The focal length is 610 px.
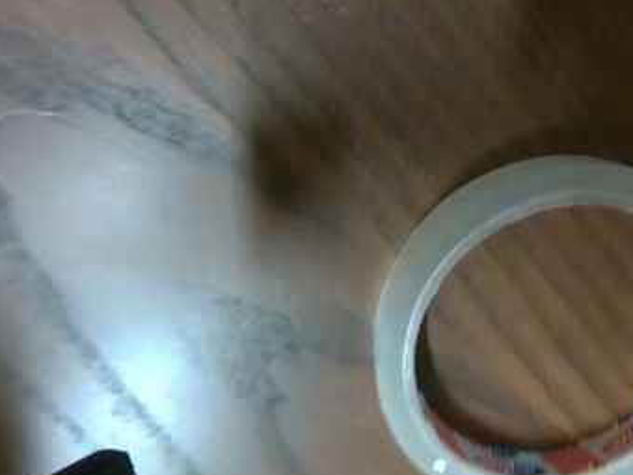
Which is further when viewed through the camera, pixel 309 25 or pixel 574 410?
pixel 574 410

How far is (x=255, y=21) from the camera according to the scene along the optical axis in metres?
0.132

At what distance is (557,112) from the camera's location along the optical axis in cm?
13.5

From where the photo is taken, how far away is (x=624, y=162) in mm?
137

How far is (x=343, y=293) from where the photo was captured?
14.9 cm

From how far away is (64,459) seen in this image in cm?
16.5

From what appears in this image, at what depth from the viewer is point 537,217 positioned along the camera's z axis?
0.466ft

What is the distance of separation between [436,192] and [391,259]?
19 millimetres

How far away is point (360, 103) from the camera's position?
0.136 meters

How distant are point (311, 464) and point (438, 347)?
0.158ft

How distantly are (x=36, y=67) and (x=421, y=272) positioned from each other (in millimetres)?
92

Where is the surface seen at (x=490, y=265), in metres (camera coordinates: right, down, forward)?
(0.043, 0.007, 0.146)

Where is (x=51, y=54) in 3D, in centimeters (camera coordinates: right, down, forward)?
(-5.3, -3.7, 13.6)

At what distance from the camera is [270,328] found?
152mm

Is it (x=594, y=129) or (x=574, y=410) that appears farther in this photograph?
(x=574, y=410)

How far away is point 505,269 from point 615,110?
0.046 meters

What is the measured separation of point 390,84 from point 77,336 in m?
0.095

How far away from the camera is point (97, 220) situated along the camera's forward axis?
14.6cm

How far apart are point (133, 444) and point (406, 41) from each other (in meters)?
0.121

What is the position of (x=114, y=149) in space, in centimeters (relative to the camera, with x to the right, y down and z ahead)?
(-4.3, -1.9, 14.1)
